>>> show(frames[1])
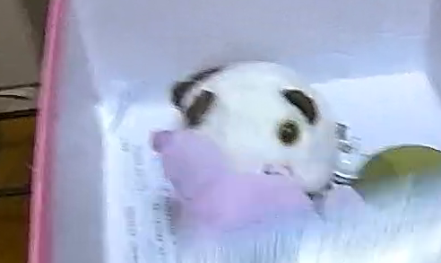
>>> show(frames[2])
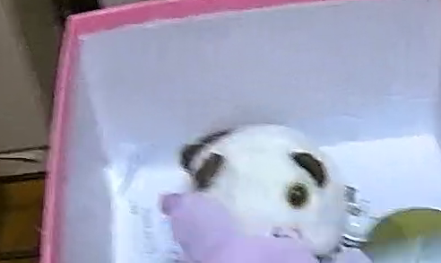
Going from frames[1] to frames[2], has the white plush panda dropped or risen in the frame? dropped
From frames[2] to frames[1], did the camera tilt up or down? down
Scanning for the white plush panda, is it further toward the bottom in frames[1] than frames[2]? no
